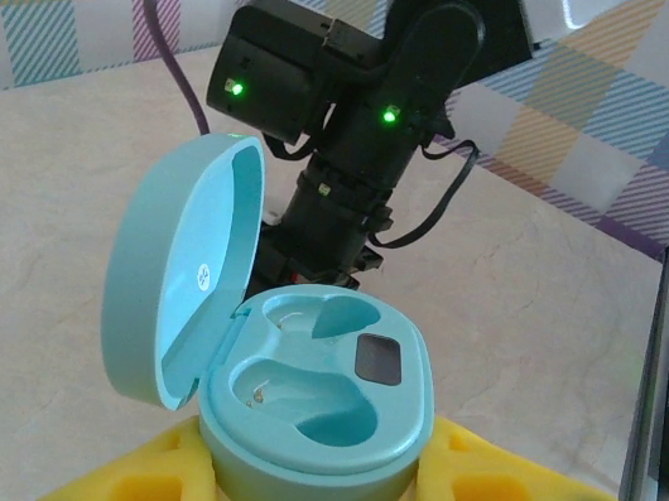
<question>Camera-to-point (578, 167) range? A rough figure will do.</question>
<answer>About 71 centimetres.</answer>
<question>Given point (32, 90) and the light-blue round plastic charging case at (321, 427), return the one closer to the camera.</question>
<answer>Going with the light-blue round plastic charging case at (321, 427).</answer>
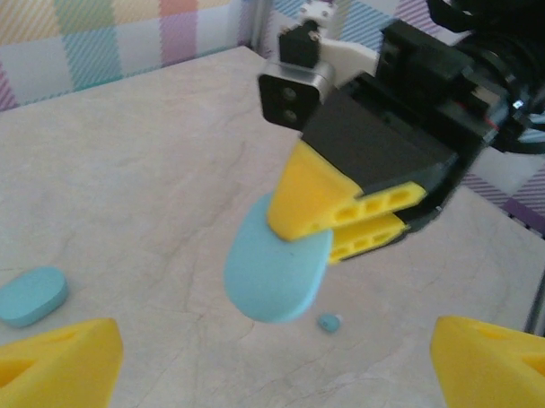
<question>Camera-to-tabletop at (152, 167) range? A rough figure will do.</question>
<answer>About 49 centimetres.</answer>
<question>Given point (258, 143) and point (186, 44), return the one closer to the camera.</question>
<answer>Going with point (258, 143).</answer>
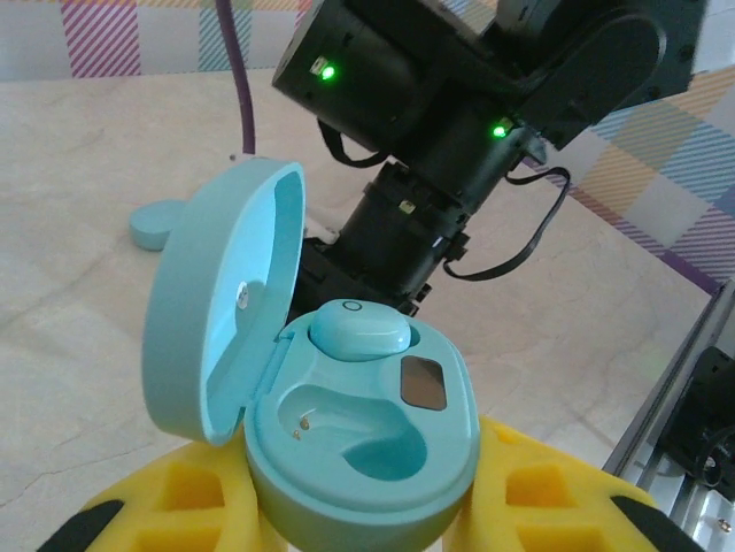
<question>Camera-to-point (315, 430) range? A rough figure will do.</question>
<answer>About 8 centimetres.</answer>
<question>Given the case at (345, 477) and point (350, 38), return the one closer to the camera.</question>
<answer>Going with the case at (345, 477).</answer>
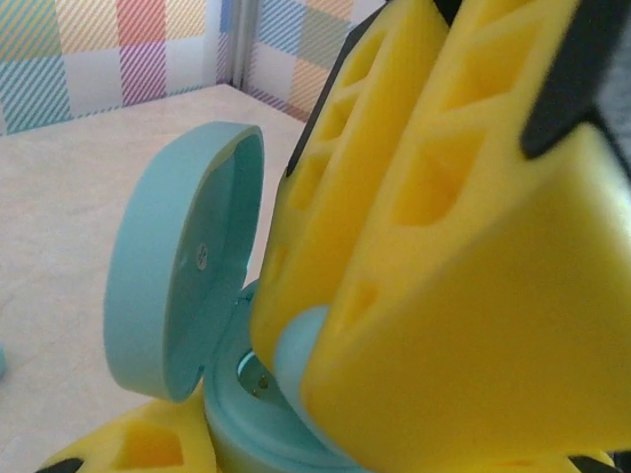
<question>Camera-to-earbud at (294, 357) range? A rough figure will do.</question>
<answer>About 5 centimetres.</answer>
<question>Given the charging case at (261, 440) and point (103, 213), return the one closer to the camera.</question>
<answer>Going with the charging case at (261, 440).</answer>
